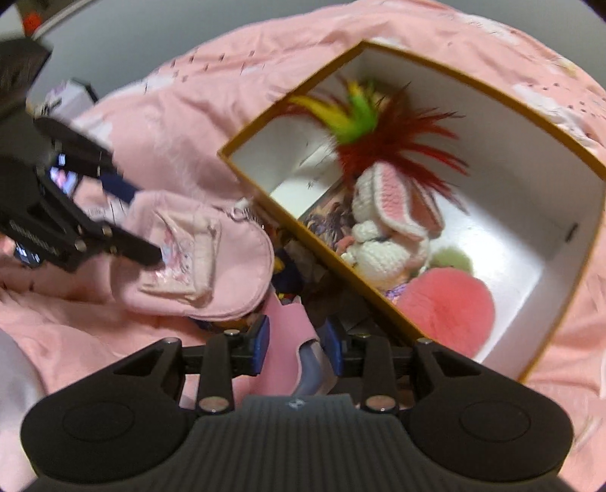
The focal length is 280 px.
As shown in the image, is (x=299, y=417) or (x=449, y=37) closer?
(x=299, y=417)

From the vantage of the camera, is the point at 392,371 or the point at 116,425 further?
the point at 392,371

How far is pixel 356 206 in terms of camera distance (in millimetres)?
230

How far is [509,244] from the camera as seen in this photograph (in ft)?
0.762

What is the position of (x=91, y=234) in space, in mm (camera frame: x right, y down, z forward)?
(-124, -13, 137)

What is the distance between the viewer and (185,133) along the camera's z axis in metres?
0.286

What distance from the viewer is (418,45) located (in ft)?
1.327

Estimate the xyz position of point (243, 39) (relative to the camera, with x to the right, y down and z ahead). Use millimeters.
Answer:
(-130, -512, 519)

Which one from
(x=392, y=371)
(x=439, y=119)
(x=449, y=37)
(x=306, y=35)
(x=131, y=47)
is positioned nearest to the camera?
(x=392, y=371)

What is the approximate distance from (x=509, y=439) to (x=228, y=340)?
0.293 feet

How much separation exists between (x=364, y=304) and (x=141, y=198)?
0.210m

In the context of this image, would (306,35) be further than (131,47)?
No

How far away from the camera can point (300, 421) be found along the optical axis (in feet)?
0.165

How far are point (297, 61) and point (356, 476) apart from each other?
1.951 feet

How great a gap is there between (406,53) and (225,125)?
0.214m

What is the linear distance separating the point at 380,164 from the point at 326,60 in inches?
15.65

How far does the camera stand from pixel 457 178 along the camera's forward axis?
0.903ft

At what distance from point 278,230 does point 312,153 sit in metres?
0.107

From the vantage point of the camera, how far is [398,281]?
0.702ft

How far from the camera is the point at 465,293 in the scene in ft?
0.606

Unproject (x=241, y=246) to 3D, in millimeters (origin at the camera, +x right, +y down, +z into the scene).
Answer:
(-44, -7, 215)

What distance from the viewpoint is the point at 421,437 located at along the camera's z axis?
4.2 centimetres

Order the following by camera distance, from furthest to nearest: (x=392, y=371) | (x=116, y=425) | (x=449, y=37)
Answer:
(x=449, y=37), (x=392, y=371), (x=116, y=425)
